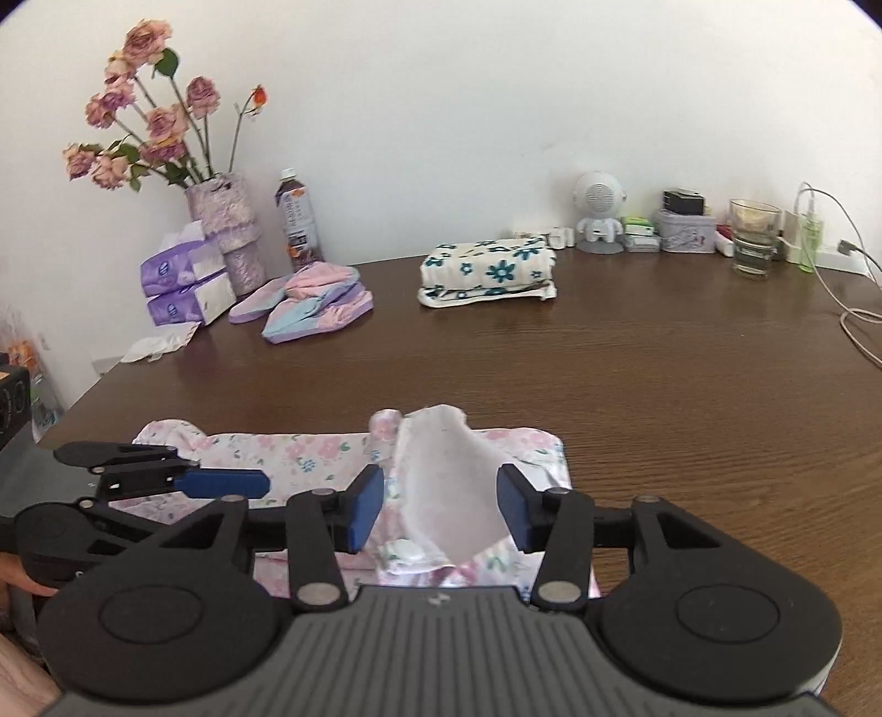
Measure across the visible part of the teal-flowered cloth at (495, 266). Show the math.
Actual size ≈ 16.4 cm
Edges: (421, 273), (555, 262)
Apparent size = √((555 - 421)² + (273 - 262)²) = 134 px
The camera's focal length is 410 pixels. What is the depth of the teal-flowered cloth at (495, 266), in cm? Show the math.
Depth = focal length · actual size / apparent size = 410 · 16.4 / 134 = 50.2 cm
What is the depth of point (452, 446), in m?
0.232
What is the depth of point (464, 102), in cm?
58.7
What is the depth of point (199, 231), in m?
0.589
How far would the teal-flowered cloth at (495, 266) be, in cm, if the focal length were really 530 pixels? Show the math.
Depth = focal length · actual size / apparent size = 530 · 16.4 / 134 = 64.9 cm
